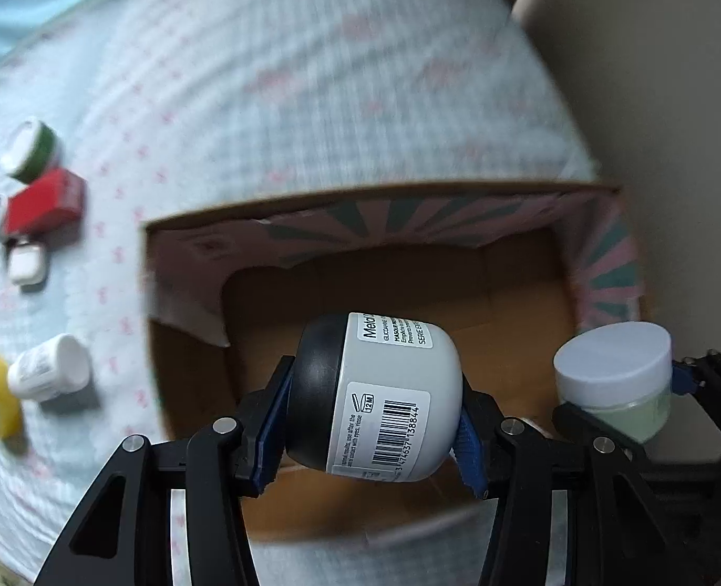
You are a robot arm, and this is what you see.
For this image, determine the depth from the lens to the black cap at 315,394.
It's 0.081 m away.
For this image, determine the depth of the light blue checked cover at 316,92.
It's 0.252 m away.
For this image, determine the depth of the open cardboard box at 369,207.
It's 0.162 m away.
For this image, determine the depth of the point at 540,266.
It's 0.257 m away.
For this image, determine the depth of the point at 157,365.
It's 0.131 m away.
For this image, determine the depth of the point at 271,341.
It's 0.225 m away.
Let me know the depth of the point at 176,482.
About 0.062 m from the camera.
